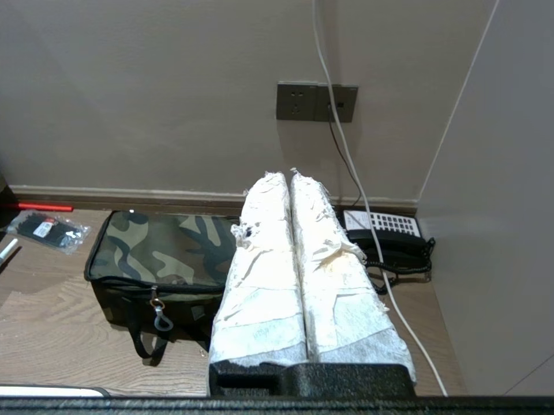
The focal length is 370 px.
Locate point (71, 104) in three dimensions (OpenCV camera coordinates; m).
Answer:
(-0.474, -0.239, 0.829)

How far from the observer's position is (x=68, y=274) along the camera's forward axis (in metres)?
0.905

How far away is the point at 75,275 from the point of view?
0.900m

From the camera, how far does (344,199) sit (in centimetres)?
103.9

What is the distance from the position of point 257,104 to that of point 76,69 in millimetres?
396

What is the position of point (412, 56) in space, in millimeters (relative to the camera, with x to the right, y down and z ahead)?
(273, -305, 764)

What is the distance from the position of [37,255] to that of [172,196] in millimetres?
384

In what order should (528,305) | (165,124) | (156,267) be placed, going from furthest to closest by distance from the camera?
(165,124) > (156,267) > (528,305)

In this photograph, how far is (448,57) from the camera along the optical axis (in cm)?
76.5

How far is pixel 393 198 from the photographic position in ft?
3.424

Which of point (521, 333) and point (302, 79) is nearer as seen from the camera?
point (521, 333)

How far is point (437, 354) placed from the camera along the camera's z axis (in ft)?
2.599

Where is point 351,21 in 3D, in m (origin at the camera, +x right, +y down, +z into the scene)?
(0.140, -0.354, 0.713)

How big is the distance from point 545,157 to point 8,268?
115.7cm

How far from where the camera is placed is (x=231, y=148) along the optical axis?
0.918 m

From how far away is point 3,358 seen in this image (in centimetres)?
74.9

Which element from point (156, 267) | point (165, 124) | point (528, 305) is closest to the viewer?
point (528, 305)

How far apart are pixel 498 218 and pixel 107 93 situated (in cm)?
83.0

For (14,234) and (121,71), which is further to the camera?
(14,234)

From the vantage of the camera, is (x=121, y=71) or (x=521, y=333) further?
(x=121, y=71)

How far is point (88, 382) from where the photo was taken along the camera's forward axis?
72.4 centimetres

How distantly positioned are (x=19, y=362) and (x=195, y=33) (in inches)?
30.36

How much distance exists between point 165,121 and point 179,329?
476 millimetres
